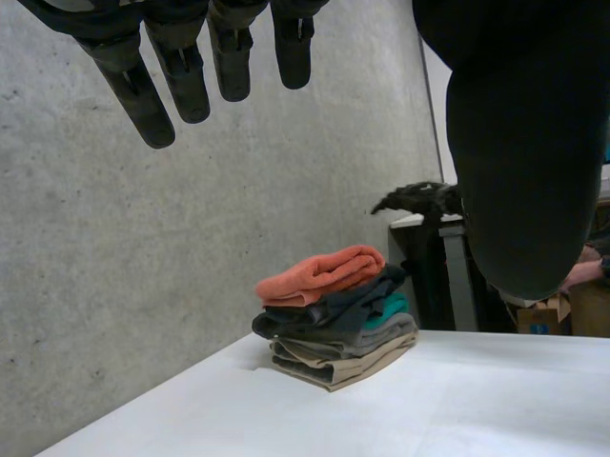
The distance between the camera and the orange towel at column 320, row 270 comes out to 63.7 cm.
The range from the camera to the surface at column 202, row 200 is 90.7 cm.
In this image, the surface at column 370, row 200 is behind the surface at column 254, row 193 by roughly 62.5 cm.
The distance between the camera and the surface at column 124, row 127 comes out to 75.9 cm.
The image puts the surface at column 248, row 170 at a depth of 104.8 cm.
